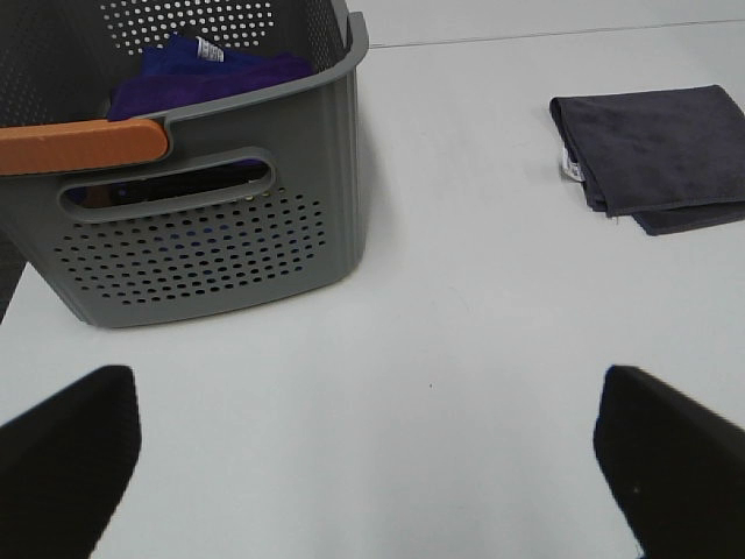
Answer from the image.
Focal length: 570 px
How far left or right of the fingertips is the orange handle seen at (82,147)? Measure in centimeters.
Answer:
Left by 13.1 cm.
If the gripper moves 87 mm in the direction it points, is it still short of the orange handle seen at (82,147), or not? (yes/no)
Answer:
Yes.
